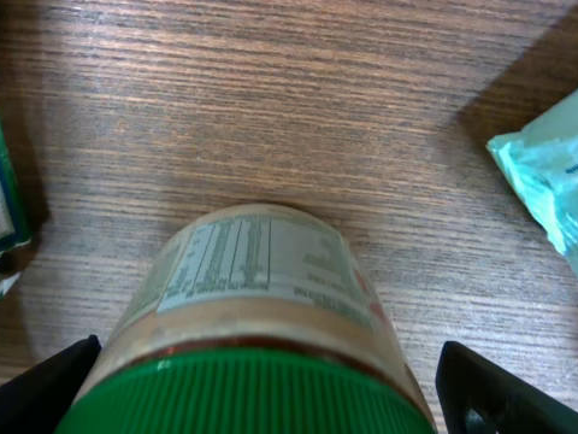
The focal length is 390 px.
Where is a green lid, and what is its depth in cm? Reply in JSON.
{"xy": [240, 389], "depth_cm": 5.1}
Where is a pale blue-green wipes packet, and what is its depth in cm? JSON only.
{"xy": [577, 162], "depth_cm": 8.5}
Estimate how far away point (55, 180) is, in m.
0.110
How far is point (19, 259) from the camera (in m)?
0.119
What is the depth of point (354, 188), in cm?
10.9
